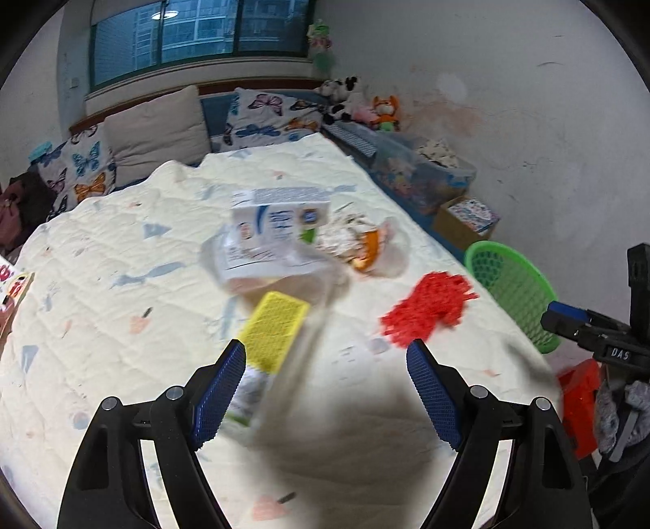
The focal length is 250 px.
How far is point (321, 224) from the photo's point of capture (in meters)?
0.282

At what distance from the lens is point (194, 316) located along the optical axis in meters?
0.220

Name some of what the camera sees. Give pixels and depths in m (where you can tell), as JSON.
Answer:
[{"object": "yellow-topped carton", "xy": [273, 331], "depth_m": 0.166}, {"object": "cream quilt", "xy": [101, 325]}, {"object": "white-and-blue milk box", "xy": [280, 219], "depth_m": 0.266}, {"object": "green mesh basket", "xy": [512, 285]}]

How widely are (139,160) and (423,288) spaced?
1496mm

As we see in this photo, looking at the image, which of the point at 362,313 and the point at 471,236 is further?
the point at 471,236

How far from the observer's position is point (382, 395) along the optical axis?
193mm

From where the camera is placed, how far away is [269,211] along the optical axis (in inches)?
10.05

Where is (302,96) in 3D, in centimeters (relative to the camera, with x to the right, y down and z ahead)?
(-14.1, -119.8, 134.9)

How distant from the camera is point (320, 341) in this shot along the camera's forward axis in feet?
0.733

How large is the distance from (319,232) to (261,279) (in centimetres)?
12.1

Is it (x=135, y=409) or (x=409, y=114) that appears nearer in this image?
(x=135, y=409)

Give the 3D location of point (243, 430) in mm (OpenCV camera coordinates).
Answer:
(-62, 118, 160)

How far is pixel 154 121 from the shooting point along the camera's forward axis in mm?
928

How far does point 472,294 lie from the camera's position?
9.46 inches

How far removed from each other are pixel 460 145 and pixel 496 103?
0.980 ft

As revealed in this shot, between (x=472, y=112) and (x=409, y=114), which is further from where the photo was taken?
(x=409, y=114)

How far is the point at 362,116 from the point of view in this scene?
1.272m

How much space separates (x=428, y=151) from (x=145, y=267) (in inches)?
42.97
